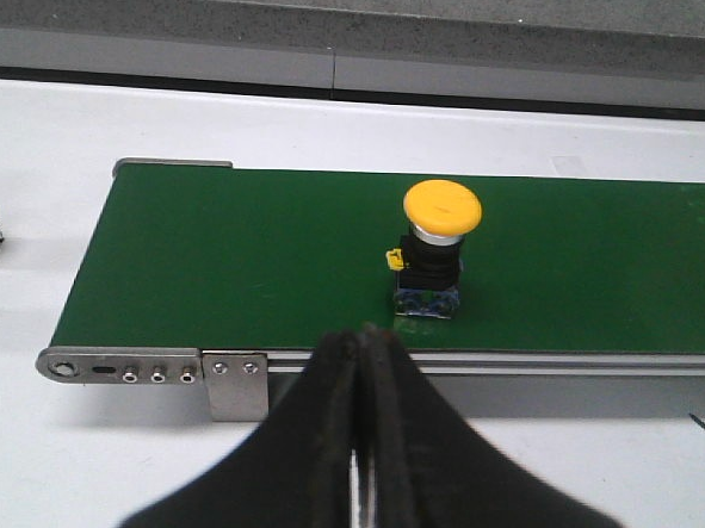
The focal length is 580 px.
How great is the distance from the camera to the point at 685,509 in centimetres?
33.8

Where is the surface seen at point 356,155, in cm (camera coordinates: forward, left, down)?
(53.6, -0.3, -10.0)

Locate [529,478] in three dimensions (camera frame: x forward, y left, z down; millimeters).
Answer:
(70, -21, 25)

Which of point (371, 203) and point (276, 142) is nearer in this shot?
point (371, 203)

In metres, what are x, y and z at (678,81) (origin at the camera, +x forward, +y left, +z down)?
(0.583, -0.328, -0.184)

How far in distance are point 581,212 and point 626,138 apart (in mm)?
236

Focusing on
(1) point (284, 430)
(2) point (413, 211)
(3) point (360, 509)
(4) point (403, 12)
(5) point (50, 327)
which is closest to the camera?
(1) point (284, 430)

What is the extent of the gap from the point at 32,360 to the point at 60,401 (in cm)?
3.7

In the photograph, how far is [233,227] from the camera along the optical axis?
367 mm

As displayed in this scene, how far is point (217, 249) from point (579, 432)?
247 mm

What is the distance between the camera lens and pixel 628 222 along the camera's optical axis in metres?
0.40

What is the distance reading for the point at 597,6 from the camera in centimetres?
56.1

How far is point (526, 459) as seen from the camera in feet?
1.15

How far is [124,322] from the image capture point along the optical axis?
31.2cm

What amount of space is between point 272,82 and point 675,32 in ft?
1.26

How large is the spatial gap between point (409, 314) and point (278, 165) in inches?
9.65

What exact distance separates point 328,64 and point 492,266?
1.020ft

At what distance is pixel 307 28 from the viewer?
53.6 cm

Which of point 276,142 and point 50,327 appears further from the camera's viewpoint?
point 276,142

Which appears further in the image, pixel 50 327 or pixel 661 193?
pixel 661 193

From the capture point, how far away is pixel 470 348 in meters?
0.32

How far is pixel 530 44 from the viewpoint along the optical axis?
545 mm

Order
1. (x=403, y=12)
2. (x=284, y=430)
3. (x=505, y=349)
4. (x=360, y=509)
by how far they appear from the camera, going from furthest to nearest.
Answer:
(x=403, y=12) → (x=505, y=349) → (x=360, y=509) → (x=284, y=430)
